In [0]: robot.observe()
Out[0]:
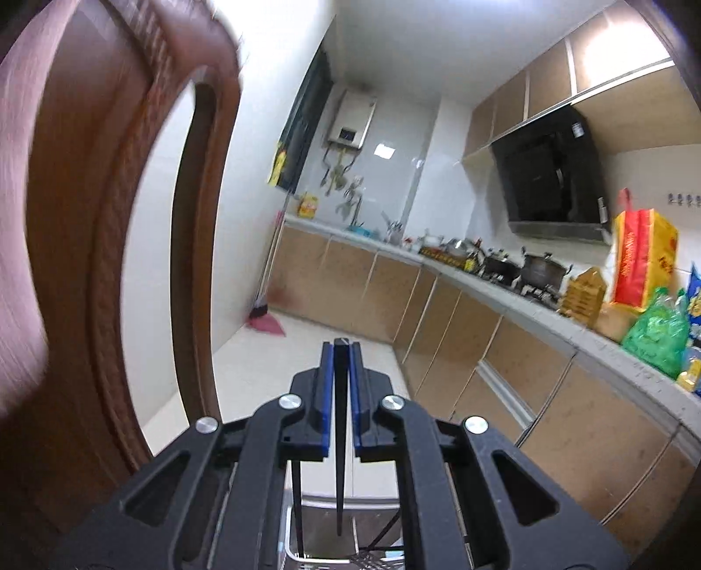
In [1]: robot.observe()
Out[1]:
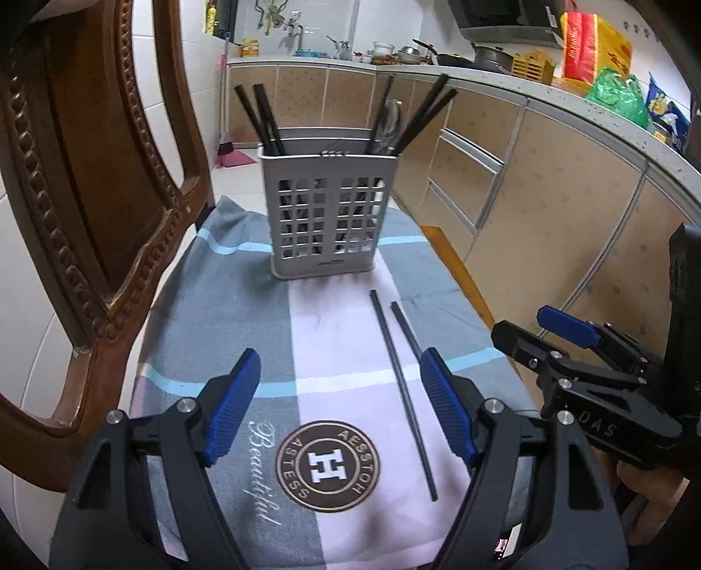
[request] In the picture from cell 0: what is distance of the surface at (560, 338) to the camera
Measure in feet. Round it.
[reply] The depth is 2 feet.
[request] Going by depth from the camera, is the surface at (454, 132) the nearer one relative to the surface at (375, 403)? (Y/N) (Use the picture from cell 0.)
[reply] N
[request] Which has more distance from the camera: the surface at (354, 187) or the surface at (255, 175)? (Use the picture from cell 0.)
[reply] It would be the surface at (354, 187).
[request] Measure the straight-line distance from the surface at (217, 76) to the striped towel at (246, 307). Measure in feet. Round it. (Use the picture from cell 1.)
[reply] About 6 feet apart.
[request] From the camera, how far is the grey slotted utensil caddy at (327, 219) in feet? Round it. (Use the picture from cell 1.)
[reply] Its depth is about 1 foot.
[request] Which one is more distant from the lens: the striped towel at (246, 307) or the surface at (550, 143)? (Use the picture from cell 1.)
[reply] The surface at (550, 143) is farther.
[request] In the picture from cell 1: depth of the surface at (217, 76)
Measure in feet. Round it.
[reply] Roughly 4 feet.
